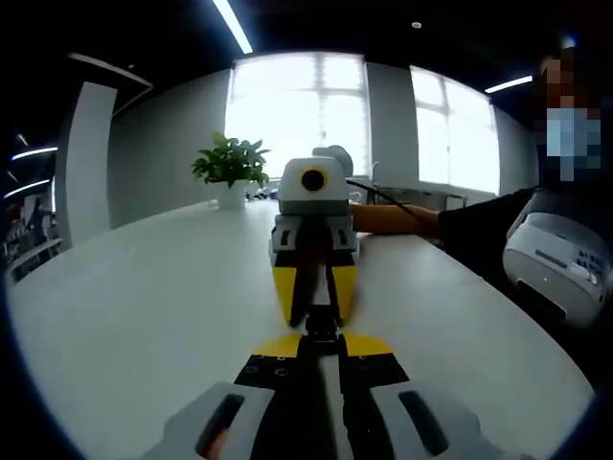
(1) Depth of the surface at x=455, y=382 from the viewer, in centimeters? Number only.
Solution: 7.3
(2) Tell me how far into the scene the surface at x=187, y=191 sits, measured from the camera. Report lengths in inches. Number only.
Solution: 84.7
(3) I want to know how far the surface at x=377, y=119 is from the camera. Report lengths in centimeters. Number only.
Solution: 204.2
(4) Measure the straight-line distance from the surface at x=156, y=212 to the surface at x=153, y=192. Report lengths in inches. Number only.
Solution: 11.5
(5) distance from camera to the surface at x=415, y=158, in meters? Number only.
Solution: 2.159
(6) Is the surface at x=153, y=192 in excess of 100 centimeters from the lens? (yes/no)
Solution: Yes.
